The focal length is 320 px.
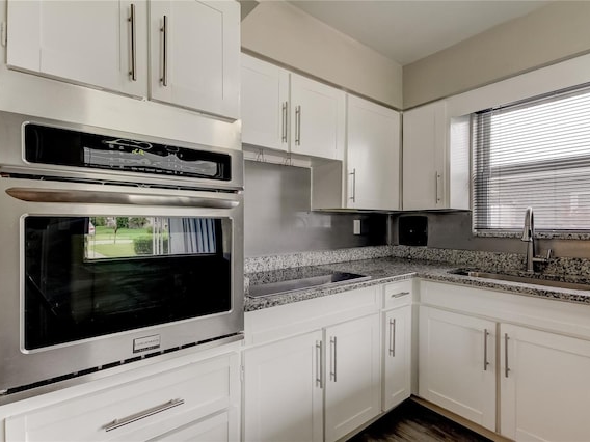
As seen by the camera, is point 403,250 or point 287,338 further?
point 403,250

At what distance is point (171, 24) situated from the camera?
1.11 meters

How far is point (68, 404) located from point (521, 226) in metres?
2.62

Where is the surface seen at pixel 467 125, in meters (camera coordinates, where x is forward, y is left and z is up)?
(2.48, -1.33, 0.74)

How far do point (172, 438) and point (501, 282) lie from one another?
5.77ft

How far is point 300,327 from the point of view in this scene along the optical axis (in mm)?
1550

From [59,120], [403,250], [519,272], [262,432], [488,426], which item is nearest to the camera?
[59,120]

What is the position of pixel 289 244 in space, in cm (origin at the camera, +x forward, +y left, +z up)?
(226, 4, -16)

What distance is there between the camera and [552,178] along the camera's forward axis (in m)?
2.09

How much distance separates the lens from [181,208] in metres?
1.10

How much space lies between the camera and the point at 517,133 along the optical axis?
2.24 metres

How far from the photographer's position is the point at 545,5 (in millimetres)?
1993

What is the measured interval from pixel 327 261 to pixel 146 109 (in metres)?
1.74

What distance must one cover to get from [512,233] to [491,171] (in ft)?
1.58

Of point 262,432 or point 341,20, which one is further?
point 341,20

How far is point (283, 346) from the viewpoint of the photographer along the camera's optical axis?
148cm

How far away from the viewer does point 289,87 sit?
1887 millimetres

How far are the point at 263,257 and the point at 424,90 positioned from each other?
186 cm

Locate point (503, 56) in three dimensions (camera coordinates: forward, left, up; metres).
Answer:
(2.19, -1.41, 1.12)

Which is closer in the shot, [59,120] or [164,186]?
[59,120]

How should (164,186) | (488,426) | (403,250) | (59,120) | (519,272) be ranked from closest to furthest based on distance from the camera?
(59,120) < (164,186) < (488,426) < (519,272) < (403,250)

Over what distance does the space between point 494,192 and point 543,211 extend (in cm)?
33

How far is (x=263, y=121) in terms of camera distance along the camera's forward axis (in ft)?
5.85
